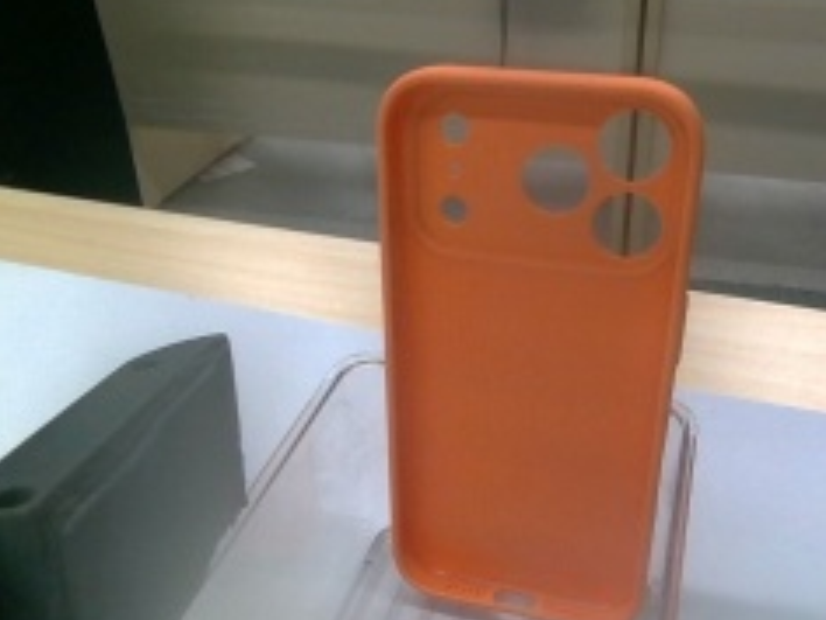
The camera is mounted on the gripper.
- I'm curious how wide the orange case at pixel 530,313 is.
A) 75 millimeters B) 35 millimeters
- A) 75 millimeters
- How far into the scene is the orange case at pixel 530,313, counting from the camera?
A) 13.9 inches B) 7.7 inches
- B) 7.7 inches
